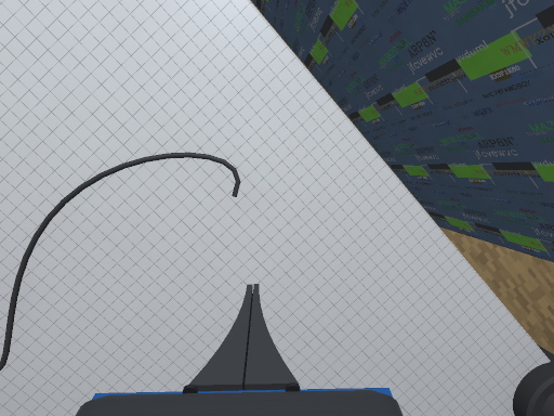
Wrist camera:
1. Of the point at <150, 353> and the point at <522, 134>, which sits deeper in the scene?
point at <522, 134>
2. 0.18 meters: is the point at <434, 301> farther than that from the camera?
yes
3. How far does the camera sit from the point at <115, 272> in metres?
0.281
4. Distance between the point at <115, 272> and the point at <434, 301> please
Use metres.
0.320
